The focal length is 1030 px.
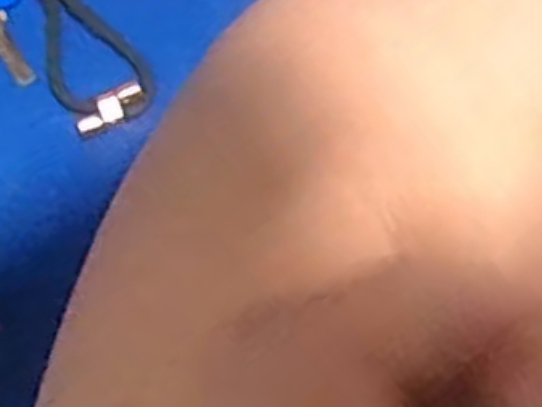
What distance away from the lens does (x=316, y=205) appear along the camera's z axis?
207 millimetres

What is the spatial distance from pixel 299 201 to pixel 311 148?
1.1cm

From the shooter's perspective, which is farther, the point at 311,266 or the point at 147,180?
the point at 147,180

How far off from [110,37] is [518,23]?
10.63 inches

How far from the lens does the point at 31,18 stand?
43.8 cm

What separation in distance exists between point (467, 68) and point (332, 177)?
0.034m

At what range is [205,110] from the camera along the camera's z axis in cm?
22.1

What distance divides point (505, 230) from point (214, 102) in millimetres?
68

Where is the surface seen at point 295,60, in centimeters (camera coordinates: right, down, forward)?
(0.5, -2.9, 21.0)

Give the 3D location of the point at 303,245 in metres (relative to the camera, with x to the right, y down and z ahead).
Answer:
(0.006, 0.008, 0.207)

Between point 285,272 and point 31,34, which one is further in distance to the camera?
point 31,34

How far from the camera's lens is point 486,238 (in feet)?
0.634

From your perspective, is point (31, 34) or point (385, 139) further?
point (31, 34)

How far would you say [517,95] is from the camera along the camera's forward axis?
18.6 centimetres

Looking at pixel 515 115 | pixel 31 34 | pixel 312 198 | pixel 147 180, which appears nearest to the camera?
pixel 515 115

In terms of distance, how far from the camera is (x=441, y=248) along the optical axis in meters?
0.198

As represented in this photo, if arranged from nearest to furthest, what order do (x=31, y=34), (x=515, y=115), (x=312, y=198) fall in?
(x=515, y=115)
(x=312, y=198)
(x=31, y=34)

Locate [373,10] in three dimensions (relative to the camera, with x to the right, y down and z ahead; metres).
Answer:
(0.020, -0.038, 0.205)

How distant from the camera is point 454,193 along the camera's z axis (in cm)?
19.5

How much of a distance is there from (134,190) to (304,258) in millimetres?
48

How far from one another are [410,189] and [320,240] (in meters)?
0.021

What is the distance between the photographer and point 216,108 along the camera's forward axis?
0.721 ft

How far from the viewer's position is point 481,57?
7.52 inches
